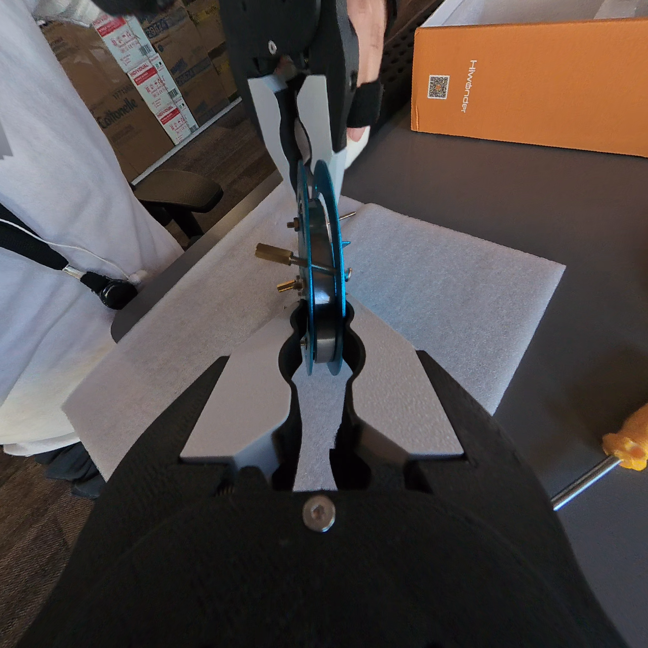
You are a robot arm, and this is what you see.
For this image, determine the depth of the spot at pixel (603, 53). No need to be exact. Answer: 20 centimeters
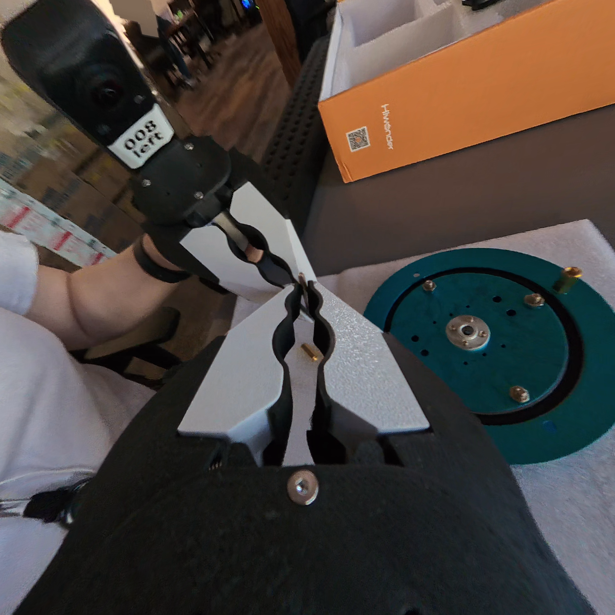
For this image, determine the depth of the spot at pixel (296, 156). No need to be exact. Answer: 34 centimeters
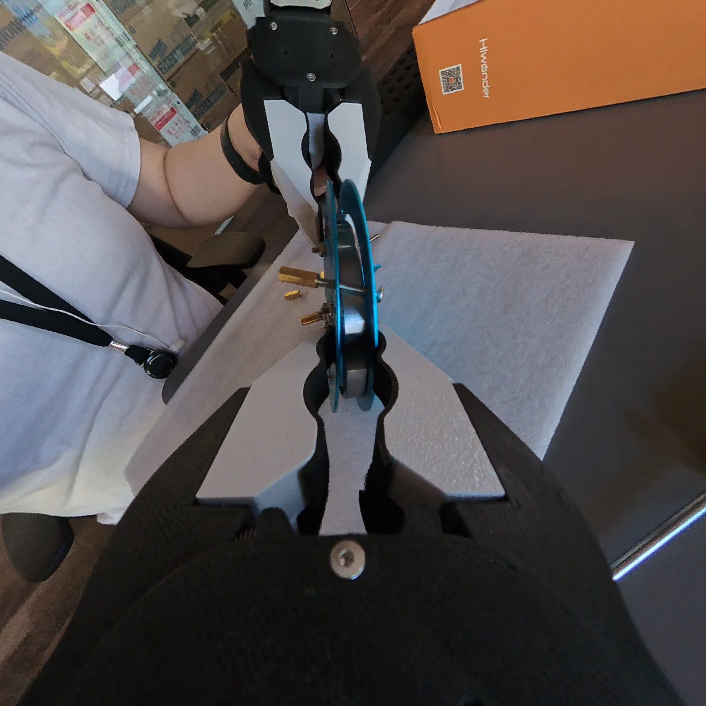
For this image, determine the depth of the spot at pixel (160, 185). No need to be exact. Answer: 38 centimeters
